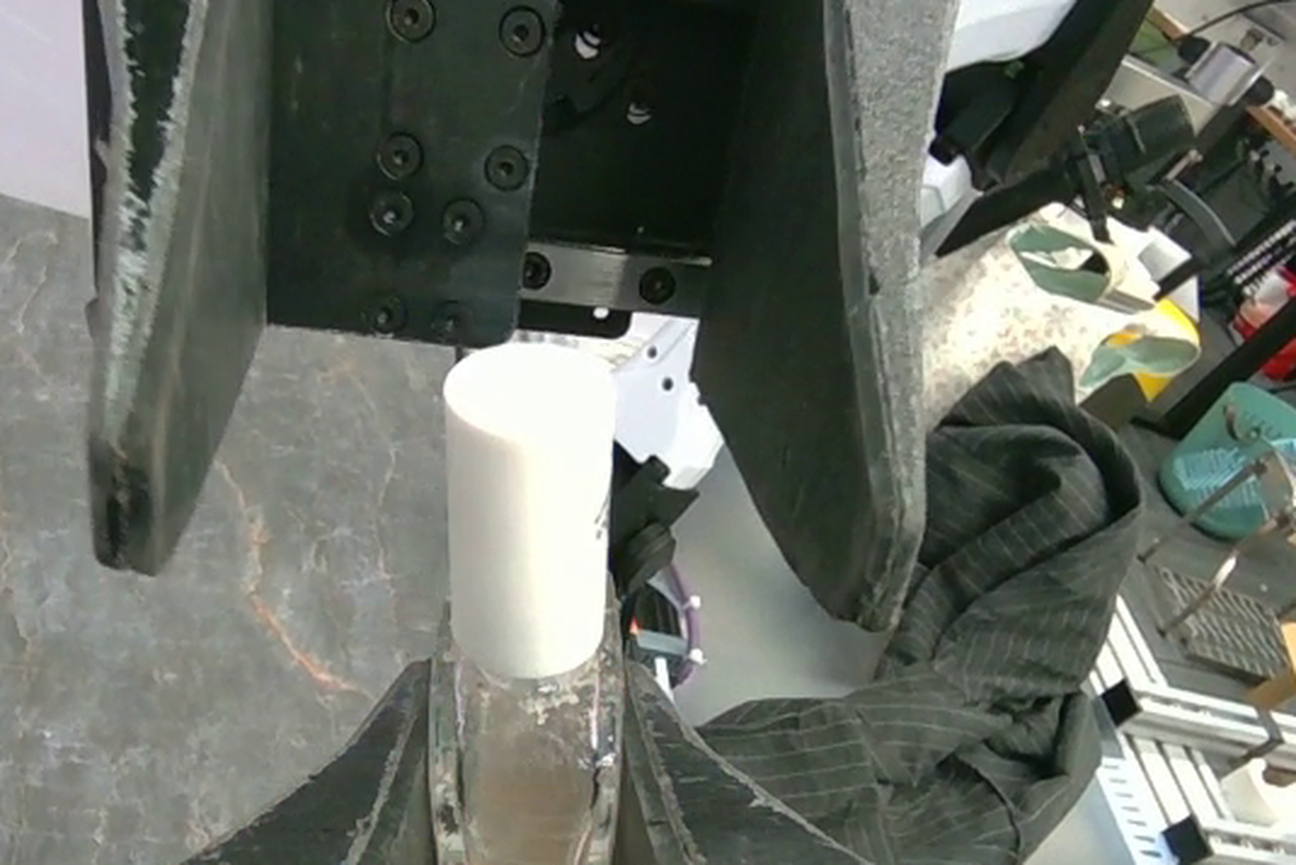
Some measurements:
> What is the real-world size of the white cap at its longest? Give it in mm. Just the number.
34
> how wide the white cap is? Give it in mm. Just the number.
15
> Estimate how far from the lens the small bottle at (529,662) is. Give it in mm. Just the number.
107
